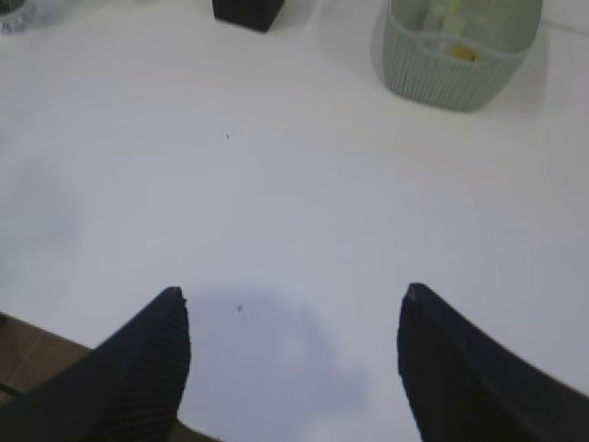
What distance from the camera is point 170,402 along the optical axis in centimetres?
10.3

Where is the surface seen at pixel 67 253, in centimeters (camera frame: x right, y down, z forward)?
(-20.9, 4.6, 41.7)

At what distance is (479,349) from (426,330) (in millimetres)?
15

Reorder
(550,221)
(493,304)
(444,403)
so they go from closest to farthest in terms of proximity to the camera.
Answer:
(444,403), (493,304), (550,221)

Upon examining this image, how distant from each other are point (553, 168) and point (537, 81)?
0.428ft

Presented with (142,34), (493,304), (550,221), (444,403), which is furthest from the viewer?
(142,34)

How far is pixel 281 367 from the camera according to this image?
1.215ft

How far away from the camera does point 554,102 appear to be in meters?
0.533

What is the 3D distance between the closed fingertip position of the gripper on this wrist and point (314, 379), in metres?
0.272

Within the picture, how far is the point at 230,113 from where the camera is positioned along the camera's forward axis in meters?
0.511

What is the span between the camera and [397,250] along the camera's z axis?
1.407ft

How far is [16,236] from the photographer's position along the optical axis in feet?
1.392

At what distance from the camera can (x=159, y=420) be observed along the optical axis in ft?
0.317

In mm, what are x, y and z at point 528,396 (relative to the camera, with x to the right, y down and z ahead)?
(36, 30, 70)

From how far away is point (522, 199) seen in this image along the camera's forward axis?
0.462 m

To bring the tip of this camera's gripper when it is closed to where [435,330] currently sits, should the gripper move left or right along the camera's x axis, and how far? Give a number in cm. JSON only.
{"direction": "right", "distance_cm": 3.0}

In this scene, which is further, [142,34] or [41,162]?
[142,34]

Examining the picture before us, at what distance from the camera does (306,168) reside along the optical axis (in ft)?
1.556

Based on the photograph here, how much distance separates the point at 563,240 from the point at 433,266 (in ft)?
0.436

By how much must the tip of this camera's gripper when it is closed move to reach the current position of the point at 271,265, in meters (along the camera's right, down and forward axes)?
(-0.022, 0.032, 0.296)

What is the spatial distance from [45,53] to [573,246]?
2.038 feet

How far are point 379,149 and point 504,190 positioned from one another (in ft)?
0.439

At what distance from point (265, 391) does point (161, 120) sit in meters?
0.306

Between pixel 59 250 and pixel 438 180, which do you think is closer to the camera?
pixel 59 250

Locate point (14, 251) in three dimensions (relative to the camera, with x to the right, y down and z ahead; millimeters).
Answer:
(-257, 45, 416)

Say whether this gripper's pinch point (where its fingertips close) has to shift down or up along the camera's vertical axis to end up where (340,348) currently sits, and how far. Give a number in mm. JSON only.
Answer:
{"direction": "down", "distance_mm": 96}

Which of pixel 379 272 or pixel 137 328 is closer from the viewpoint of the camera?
pixel 137 328
